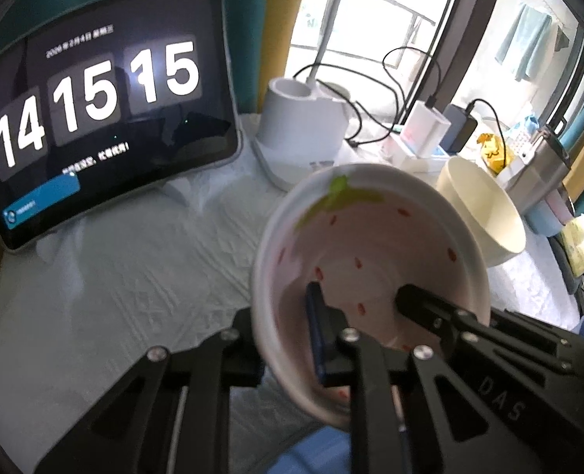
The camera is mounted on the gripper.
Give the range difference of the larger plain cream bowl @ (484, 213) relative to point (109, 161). Something like 7.6 centimetres.
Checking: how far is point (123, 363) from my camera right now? It's 10.4 centimetres away.
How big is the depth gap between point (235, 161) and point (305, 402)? Approximately 15.1 centimetres.
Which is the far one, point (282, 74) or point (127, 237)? Point (282, 74) lies farther out.
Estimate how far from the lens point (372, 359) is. The depth is 6.3 centimetres.
